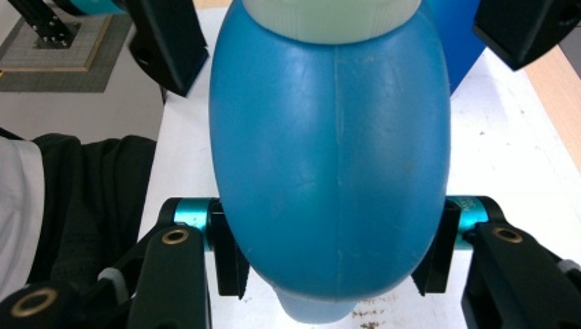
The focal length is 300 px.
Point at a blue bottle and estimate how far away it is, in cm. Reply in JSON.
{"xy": [329, 113], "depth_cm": 4.7}
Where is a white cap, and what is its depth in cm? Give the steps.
Position in the image: (329, 22)
Edge pixels: (258, 21), (403, 21)
Span in the image = 403 - 258 = 145 px
Real span ~ 2.2 cm
Distance = focal length * real span / span in the image = 300 * 2.2 / 145 = 4.6 cm
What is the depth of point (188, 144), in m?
0.378
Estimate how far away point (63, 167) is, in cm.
36.8
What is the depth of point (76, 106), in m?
1.336
